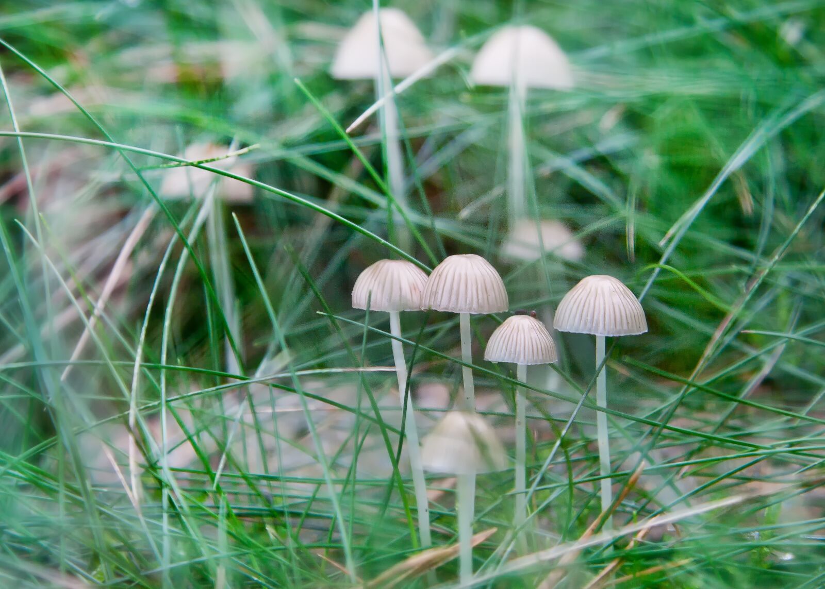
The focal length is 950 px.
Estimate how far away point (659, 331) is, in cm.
22.0
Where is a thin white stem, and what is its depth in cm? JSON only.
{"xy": [411, 433], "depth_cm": 16.5}
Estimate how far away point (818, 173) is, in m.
0.243
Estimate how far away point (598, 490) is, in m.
0.174
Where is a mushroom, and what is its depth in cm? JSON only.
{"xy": [394, 299], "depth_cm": 16.1}
